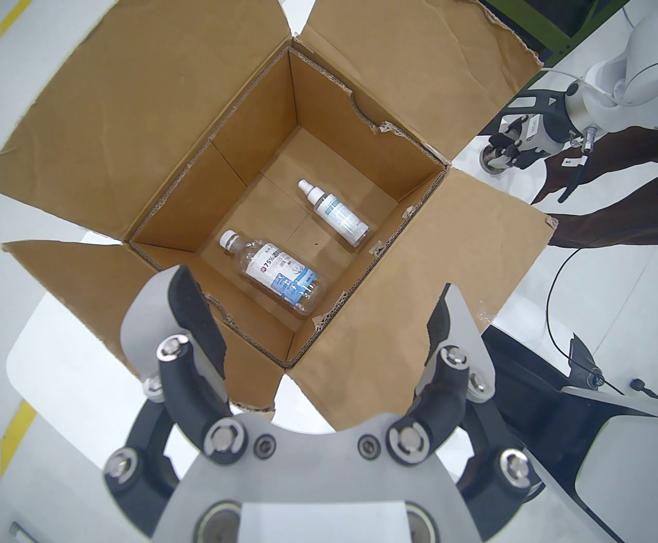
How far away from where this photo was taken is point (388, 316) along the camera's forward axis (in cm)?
24.8

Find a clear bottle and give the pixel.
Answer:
[275,273]

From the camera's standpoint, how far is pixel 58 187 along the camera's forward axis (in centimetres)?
19.8

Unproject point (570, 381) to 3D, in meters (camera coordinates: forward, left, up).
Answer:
(0.693, -0.770, -0.331)

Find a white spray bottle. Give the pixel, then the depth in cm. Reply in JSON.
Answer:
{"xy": [336, 213], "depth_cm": 39.0}

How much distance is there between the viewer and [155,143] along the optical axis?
9.26 inches

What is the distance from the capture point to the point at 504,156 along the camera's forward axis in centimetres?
39.2

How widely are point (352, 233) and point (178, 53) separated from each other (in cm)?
29.3

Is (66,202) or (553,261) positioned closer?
(66,202)

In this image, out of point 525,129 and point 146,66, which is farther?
point 525,129

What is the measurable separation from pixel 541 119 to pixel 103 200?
1.762 feet

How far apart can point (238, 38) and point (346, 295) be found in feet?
0.94

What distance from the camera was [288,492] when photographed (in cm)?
4.7

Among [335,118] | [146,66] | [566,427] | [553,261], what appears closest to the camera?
[146,66]

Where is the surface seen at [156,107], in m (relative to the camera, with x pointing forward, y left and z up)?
(0.219, 0.154, 0.157)

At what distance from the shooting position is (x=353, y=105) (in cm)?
28.8

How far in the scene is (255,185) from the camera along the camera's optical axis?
1.384 ft

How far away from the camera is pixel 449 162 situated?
0.896 feet

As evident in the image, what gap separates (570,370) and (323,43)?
105.4 cm
